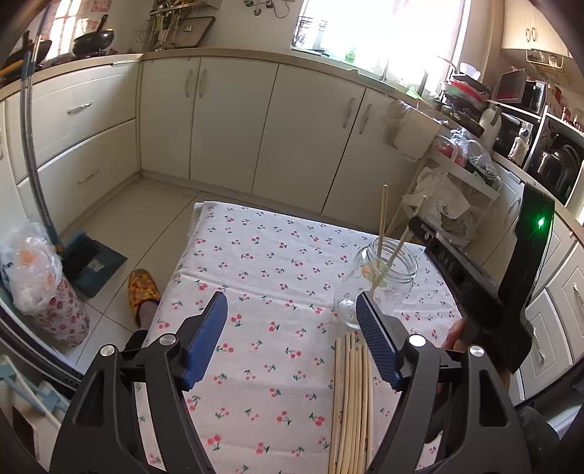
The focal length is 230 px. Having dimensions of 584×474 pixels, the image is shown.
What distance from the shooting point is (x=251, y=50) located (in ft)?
2.283

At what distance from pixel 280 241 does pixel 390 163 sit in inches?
30.94

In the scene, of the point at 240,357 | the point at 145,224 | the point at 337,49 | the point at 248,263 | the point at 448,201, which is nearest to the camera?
the point at 240,357

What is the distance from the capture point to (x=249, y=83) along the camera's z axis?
79.6 centimetres

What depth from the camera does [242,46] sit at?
3.440 feet

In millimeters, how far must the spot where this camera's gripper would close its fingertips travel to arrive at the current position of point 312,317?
180

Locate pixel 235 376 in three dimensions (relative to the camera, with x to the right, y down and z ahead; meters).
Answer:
(-0.059, 0.151, 0.204)

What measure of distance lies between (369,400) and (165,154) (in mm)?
1326

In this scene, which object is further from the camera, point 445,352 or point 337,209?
point 337,209

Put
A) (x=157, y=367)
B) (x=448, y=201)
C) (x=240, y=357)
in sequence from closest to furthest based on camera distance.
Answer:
(x=157, y=367) < (x=240, y=357) < (x=448, y=201)

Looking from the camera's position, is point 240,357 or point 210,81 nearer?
point 240,357

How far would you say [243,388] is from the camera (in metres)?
0.196

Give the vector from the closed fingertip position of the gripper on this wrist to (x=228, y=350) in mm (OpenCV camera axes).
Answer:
(-70, 94, 96)

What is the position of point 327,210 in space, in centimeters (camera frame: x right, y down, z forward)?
(19.1, -13.7, 114.1)

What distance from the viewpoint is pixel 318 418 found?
0.184m

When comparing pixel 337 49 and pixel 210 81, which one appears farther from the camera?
pixel 337 49

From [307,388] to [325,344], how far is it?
6.6cm

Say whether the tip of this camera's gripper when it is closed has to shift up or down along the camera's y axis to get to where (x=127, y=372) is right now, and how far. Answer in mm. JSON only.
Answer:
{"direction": "down", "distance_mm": 17}

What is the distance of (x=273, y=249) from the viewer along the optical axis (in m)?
0.375

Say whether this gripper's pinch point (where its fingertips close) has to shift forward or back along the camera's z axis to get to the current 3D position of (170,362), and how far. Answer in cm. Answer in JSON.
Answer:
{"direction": "back", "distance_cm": 6.8}

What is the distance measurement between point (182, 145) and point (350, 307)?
3.698 feet

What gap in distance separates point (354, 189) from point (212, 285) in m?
0.905

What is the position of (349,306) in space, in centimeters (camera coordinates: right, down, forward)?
(7.7, 9.2, 28.1)

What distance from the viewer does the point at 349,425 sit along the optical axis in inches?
6.98

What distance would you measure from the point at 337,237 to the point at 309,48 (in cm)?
138.5

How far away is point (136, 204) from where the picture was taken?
0.978 m

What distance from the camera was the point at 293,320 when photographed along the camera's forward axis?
0.923ft
